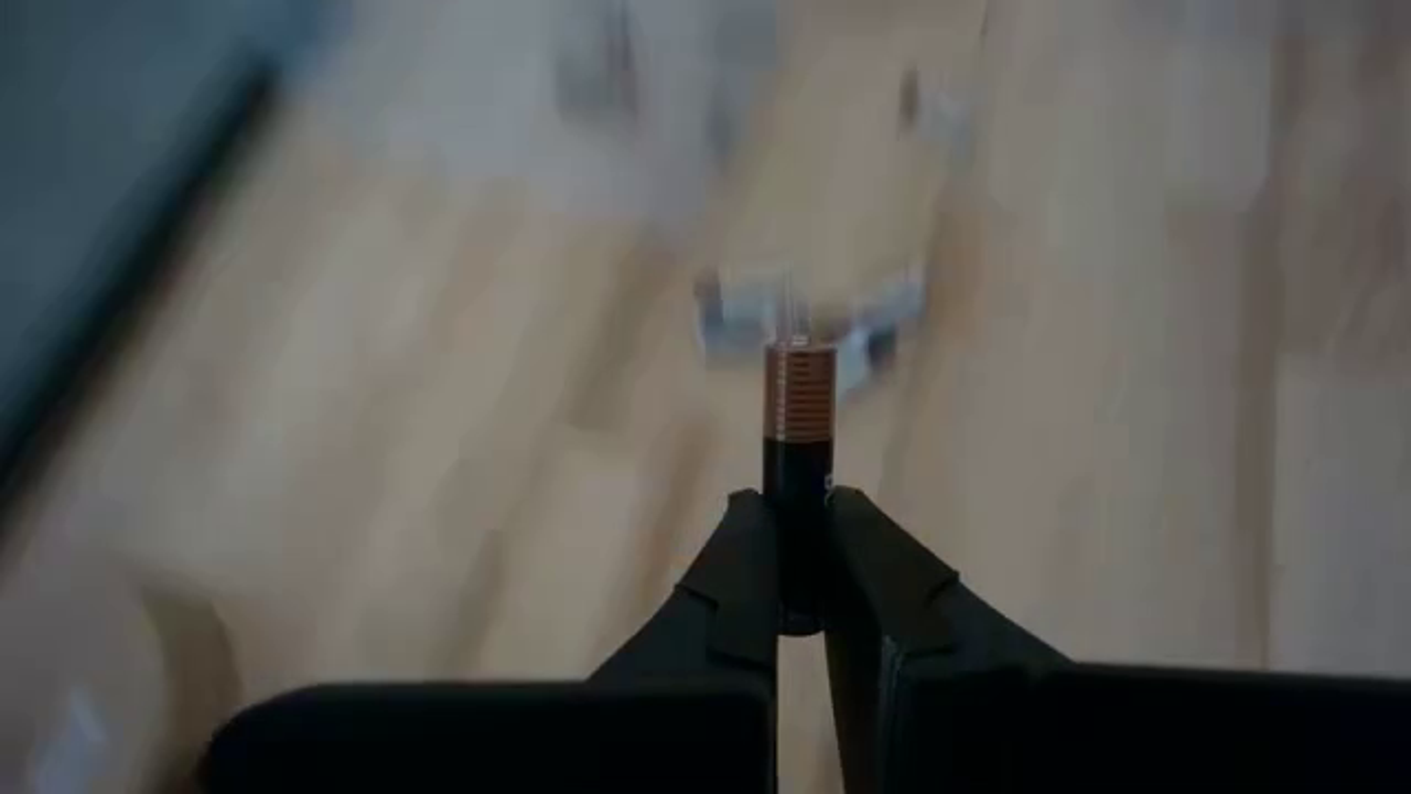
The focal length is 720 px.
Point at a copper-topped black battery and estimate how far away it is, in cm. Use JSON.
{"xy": [801, 362], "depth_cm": 10.0}
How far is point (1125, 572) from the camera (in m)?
0.259
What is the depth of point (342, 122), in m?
0.408
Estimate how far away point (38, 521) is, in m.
0.331
